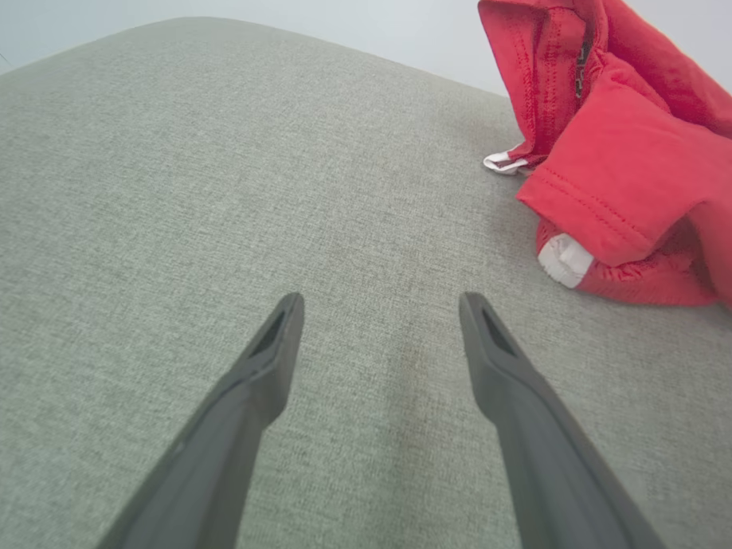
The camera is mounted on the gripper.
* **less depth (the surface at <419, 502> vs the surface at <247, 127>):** The surface at <419, 502>.
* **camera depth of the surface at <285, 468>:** 12 centimetres.
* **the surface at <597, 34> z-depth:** 20 centimetres.
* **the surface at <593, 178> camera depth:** 16 centimetres.
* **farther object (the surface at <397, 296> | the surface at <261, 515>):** The surface at <397, 296>.
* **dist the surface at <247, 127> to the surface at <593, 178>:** 19 centimetres.
